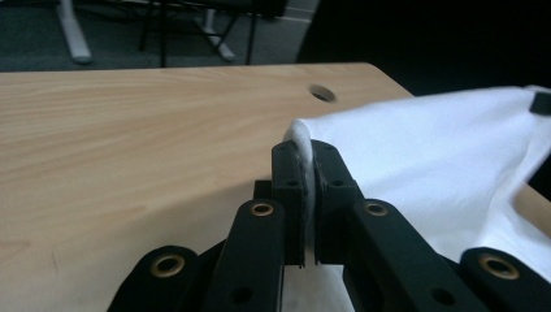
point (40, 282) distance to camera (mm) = 171
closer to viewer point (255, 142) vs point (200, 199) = point (200, 199)
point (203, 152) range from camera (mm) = 288
